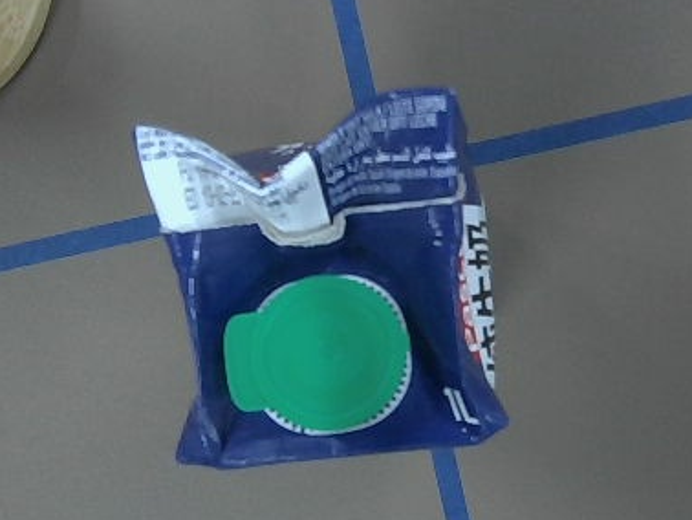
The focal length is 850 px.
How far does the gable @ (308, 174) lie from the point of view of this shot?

Its depth is about 6.4 in.

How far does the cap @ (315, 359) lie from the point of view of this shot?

Its depth is about 6.6 in.

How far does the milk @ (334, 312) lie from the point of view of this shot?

Its depth is about 6.7 in.

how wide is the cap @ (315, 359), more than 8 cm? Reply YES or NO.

NO

